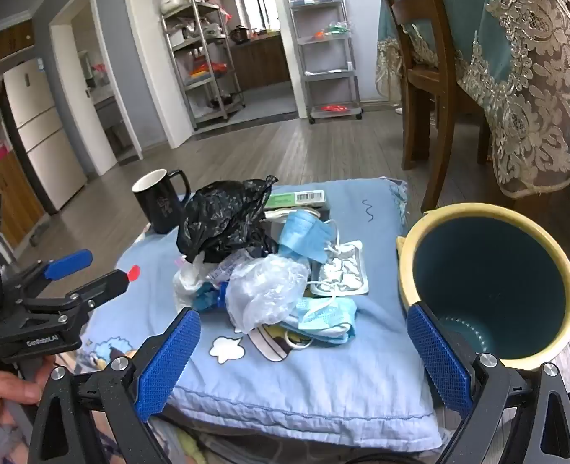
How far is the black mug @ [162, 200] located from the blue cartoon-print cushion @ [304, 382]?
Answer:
Approx. 40.9 cm
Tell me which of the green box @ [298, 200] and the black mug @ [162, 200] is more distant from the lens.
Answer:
The black mug
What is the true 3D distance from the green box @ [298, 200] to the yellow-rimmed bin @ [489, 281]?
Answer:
Approx. 36.3 cm
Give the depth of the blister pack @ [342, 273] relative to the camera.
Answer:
Approx. 30.7 cm
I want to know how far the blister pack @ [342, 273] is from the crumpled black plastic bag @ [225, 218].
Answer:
Approx. 15.3 cm
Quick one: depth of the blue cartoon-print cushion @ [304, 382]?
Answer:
Approx. 22.3 cm
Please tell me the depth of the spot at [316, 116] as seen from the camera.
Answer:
Approx. 154.4 cm
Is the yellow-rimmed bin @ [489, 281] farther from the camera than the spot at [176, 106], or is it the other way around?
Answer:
The spot at [176, 106]
